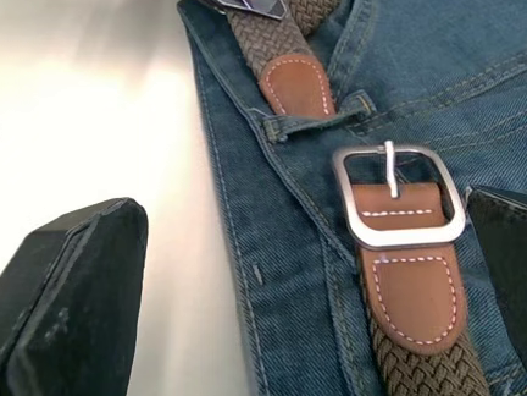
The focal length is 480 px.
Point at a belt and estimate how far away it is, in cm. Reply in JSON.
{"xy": [401, 230], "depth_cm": 15.1}
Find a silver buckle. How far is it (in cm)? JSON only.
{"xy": [369, 237], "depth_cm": 15.0}
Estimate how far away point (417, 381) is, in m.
0.13
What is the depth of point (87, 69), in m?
0.26
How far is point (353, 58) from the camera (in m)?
0.23
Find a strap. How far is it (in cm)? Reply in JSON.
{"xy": [288, 71], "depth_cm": 21.0}
